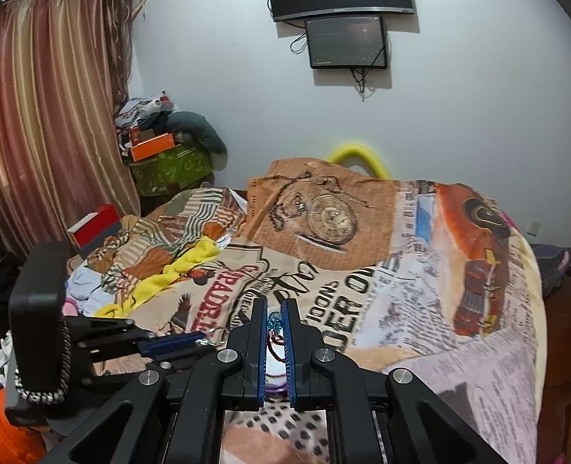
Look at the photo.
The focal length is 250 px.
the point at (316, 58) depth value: 105 centimetres
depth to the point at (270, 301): 37 centimetres
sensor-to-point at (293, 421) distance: 19 centimetres
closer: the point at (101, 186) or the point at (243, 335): the point at (243, 335)
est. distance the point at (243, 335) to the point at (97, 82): 210 centimetres
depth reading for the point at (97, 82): 120 centimetres
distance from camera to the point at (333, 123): 129 centimetres
